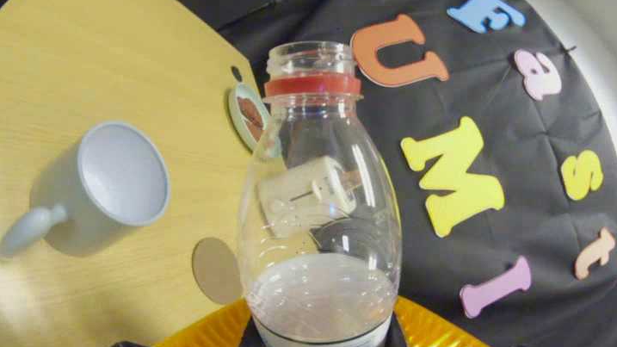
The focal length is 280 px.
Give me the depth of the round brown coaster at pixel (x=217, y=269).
318 mm
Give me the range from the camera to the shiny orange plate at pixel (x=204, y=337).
91 mm
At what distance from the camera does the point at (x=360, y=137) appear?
97 mm
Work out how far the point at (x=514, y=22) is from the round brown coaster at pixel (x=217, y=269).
1437 mm
